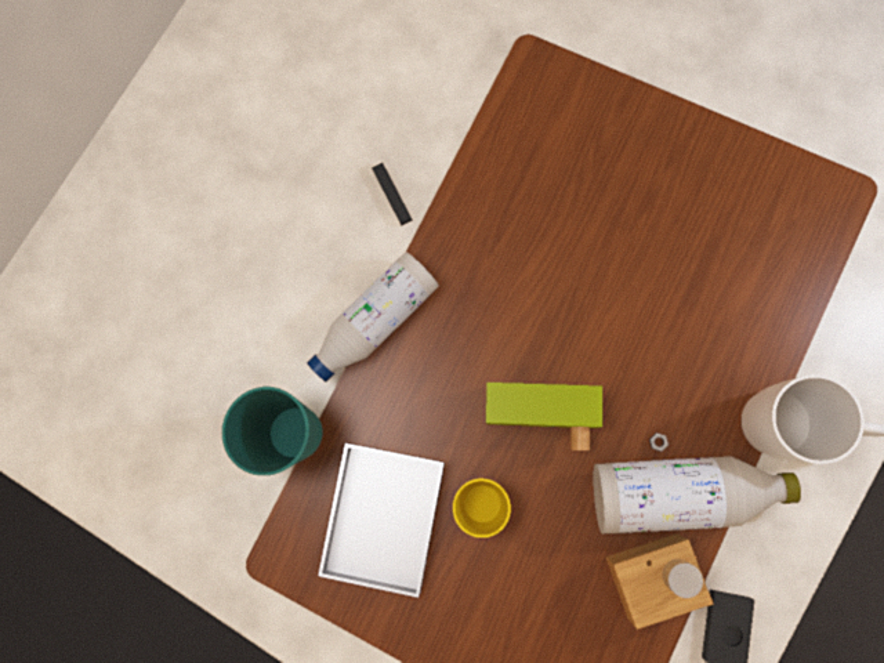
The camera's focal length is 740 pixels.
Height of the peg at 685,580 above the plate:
2.7 centimetres
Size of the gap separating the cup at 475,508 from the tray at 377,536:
2.1 centimetres
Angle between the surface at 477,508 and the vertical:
90°
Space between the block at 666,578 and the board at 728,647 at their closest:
1.0 centimetres
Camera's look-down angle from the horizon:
80°
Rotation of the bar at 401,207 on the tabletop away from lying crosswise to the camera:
63°
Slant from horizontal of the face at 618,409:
0°
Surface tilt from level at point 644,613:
0°
